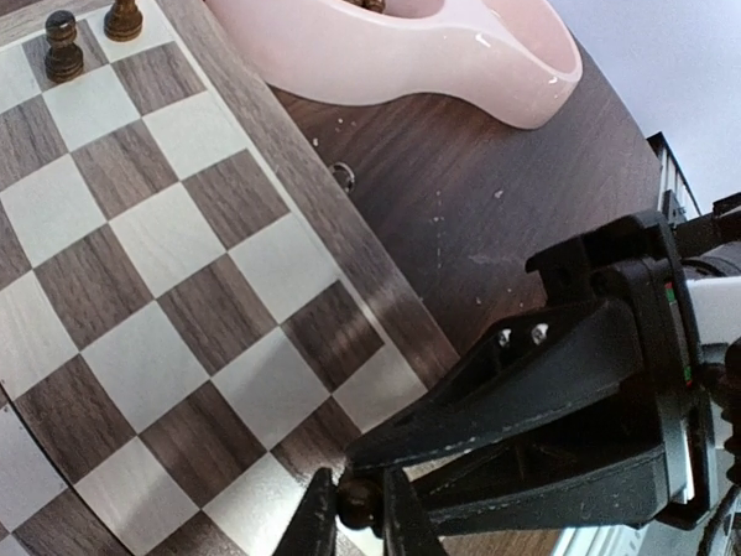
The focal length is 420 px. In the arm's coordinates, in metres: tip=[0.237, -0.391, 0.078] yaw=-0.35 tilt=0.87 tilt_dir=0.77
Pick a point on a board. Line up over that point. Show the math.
Board: pixel (136, 284)
Where the gripper would land: (360, 487)
Offset right in the picture ≈ -0.059 m
Offset up in the picture ≈ 0.054 m
Picture right, in the arm's axes = (cos(yaw), sin(yaw)) = (cos(-0.35), sin(-0.35)) = (0.939, -0.343)
Picture up, in the arm's axes = (-sin(yaw), cos(yaw)) = (0.343, 0.939)
Move = offset right × picture right + offset up × picture up = -0.059 × (0.939, -0.343) + 0.054 × (0.343, 0.939) = (-0.037, 0.071) m
Target = tip + move = (0.237, -0.391) + (-0.037, 0.071) = (0.200, -0.320) m
Length of the move = √((-0.037)² + 0.071²) = 0.080 m
Lined up before the move (within 0.02 m)? 0.080 ≥ 0.02, so no
